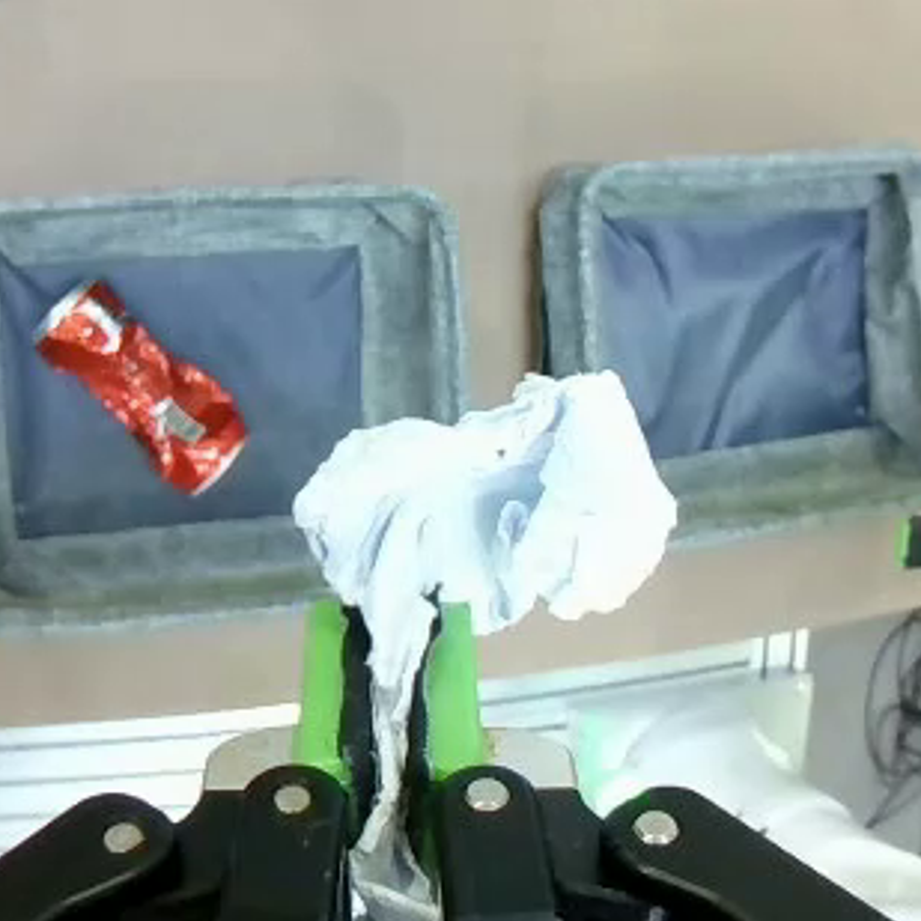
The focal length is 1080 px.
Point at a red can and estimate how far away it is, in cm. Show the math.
Position in the image: (186, 421)
Endpoints: (61, 299), (227, 466)
Size in pixels = sqrt((227 - 61)**2 + (466 - 299)**2) = 235 px
Physical size ~ 12.5 cm
Depth = focal length * physical size / size in pixels = 1080 * 12.5 / 235 = 57.4 cm
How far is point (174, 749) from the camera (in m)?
0.796
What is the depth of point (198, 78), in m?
0.599
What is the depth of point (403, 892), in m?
0.123
